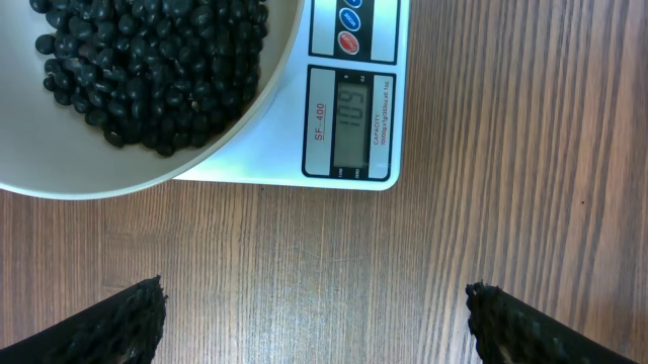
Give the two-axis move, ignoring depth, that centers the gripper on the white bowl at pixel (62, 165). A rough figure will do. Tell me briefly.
About 12 centimeters to the left and 2 centimeters up.
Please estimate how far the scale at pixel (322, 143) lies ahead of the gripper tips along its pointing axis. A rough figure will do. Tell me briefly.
About 12 centimeters along the axis.
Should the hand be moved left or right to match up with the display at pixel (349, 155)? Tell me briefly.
Right, no doubt.
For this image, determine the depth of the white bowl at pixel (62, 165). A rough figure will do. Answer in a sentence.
Its depth is about 14 centimeters.
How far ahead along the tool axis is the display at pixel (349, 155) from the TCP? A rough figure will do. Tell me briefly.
12 centimeters in the pointing direction.
